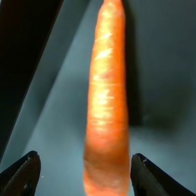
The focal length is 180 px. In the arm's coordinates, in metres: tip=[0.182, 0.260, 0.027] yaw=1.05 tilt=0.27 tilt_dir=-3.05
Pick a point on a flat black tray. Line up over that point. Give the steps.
Flat black tray: pixel (189, 76)
Spot straight below the gripper: (84, 159)
Offset right in the picture ≈ 0.057 m
Offset up in the picture ≈ 0.044 m
Picture right, in the arm's axes = (cos(yaw), sin(yaw)) = (cos(1.05), sin(1.05)) = (0.498, 0.867)
Picture up, in the arm's axes = (-sin(yaw), cos(yaw)) = (-0.867, 0.498)
Move = offset right * picture right + offset up * picture up = 0.057 * (0.498, 0.867) + 0.044 * (-0.867, 0.498) = (-0.010, 0.071) m
New position = tip + move = (0.182, 0.260) + (-0.010, 0.071) = (0.172, 0.331) m
Distance to move = sqrt((-0.010)^2 + 0.071^2) = 0.072 m
Already lined up (within 0.02 m)? 0.072 >= 0.02, so no
